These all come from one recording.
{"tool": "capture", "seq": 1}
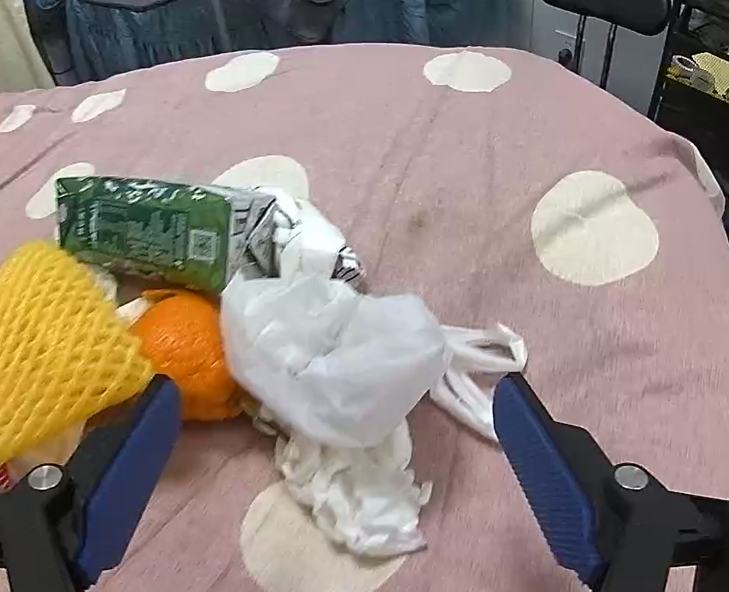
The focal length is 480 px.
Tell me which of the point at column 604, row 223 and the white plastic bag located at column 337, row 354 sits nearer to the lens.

white plastic bag located at column 337, row 354

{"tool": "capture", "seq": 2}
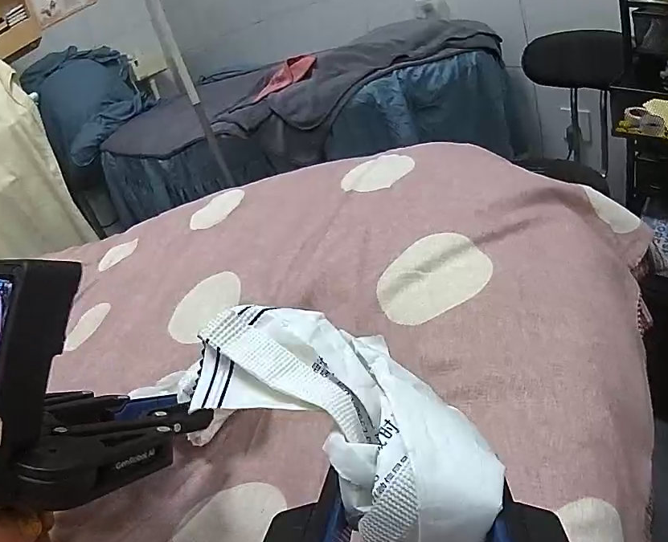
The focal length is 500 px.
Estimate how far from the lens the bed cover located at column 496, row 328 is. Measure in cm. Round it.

24

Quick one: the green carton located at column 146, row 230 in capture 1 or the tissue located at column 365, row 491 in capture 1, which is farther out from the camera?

green carton

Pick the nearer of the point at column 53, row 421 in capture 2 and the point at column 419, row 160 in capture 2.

point at column 53, row 421 in capture 2

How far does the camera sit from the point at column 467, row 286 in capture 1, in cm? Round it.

22

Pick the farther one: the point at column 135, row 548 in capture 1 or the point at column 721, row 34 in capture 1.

point at column 721, row 34 in capture 1

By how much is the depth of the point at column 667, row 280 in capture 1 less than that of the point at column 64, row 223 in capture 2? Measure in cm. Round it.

129

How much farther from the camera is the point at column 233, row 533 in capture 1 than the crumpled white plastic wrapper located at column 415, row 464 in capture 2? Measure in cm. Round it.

8

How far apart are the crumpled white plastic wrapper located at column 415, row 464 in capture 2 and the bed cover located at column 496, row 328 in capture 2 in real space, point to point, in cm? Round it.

17

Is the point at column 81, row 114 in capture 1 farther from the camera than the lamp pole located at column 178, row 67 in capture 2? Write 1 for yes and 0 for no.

0

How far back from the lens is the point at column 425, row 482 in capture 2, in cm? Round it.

9

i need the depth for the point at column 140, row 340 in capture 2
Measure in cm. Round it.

40

